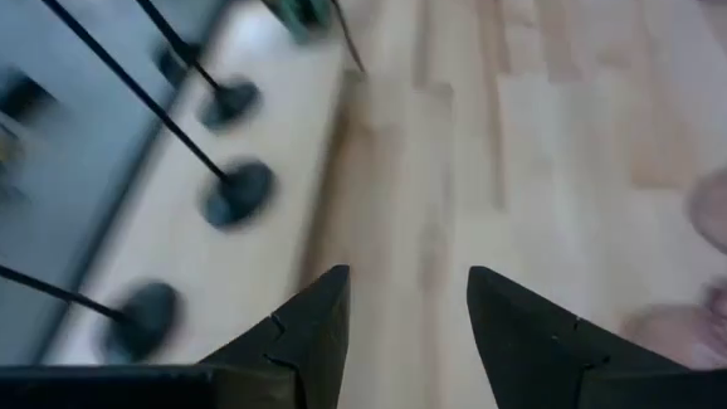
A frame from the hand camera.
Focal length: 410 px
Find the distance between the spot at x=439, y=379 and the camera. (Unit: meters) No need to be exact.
0.26 m

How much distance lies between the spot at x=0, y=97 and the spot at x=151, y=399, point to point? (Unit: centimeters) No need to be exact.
351 cm

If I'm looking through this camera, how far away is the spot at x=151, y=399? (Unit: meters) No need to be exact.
0.04 m

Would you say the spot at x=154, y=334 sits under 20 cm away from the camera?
no

